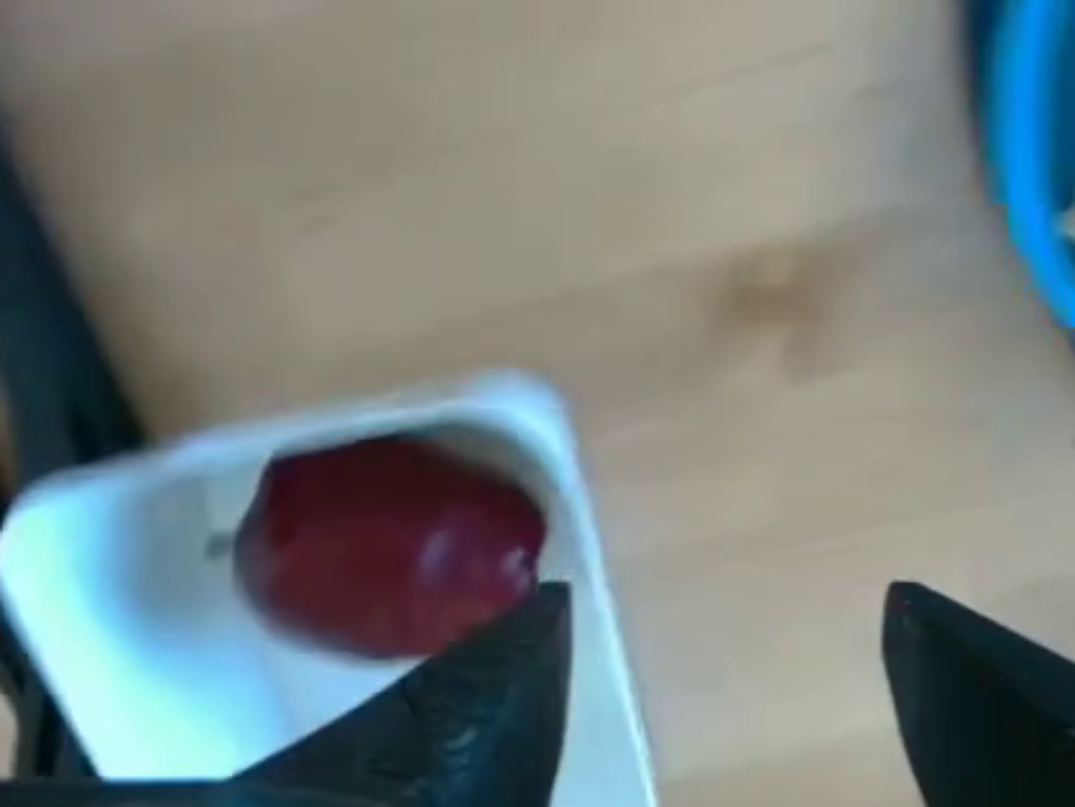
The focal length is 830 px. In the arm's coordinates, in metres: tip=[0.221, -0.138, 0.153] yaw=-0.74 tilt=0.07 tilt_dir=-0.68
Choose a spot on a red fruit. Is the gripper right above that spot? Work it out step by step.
Red fruit: pixel (389, 542)
Spot straight below the gripper: (645, 355)
Gap right in the picture ≈ -0.069 m
Gap up in the picture ≈ -0.034 m
Picture right, in the arm's axes = (cos(yaw), sin(yaw)) = (cos(-0.74), sin(-0.74)) = (0.738, -0.674)
Picture up, in the arm's axes = (-sin(yaw), cos(yaw)) = (0.674, 0.738)
Move = gap right · picture right + gap up · picture up = -0.069 · (0.738, -0.674) + (-0.034) · (0.674, 0.738) = (-0.074, 0.021) m
Goal = tip + move = (0.221, -0.138) + (-0.074, 0.021) = (0.147, -0.117) m
Distance to move = √((-0.074)² + 0.021²) = 0.077 m
Lined up (within 0.02 m)? 0.077 ≥ 0.02, so no
